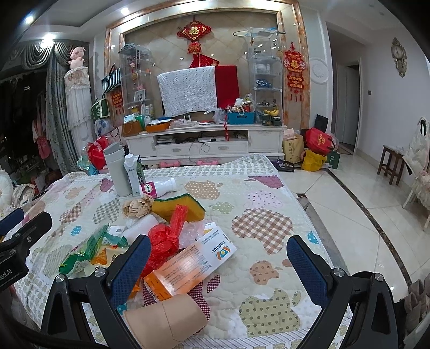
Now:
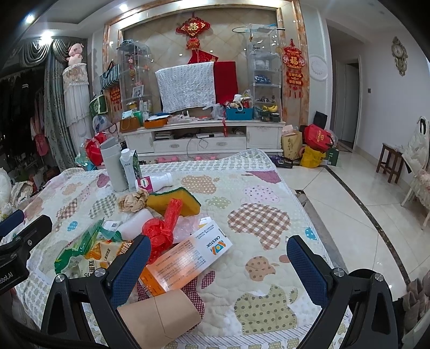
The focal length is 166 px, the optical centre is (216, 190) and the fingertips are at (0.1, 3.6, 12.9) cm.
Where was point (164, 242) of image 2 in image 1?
[170, 248]
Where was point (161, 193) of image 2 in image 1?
[166, 199]
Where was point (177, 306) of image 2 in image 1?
[183, 310]
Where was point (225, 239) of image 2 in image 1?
[229, 244]
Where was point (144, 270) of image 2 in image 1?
[150, 274]
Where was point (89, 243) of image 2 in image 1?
[95, 249]
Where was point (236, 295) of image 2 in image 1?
[241, 298]
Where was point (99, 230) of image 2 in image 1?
[104, 235]
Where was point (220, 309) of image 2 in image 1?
[225, 312]
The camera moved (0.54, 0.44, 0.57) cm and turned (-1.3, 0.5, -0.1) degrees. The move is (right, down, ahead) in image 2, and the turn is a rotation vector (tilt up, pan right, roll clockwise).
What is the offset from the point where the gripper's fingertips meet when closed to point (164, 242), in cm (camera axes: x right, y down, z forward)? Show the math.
Same point in image 1: (170, 248)
Lens distortion: small
Without the rotation = (170, 248) rotated by (1.3, -0.5, 0.1) degrees = (169, 244)
Disparity in x = 169 - 164 = 5 px, too small to triangulate
Estimated depth ~ 22.1 cm
Right of the camera ~ -7.4 cm
Down from the camera ~ 7.4 cm
From the fingertips = (right, down, depth) - fingertips = (-7.4, 7.4, 22.1) - (0.1, 3.6, 12.9) = (-7.5, 3.8, 9.2) cm
Between the fingers? no
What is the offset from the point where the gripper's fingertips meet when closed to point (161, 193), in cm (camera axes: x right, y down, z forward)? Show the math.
Same point in image 1: (166, 199)
Lens distortion: small
Without the rotation = (166, 199) rotated by (1.3, -0.5, 0.1) degrees = (164, 195)
Disparity in x = 164 - 161 = 3 px, too small to triangulate
Estimated depth ~ 30.7 cm
Right of the camera ~ -10.5 cm
Down from the camera ~ 0.6 cm
From the fingertips = (right, down, depth) - fingertips = (-10.5, 0.6, 30.7) - (0.1, 3.6, 12.9) = (-10.6, -3.0, 17.8) cm
Between the fingers? no
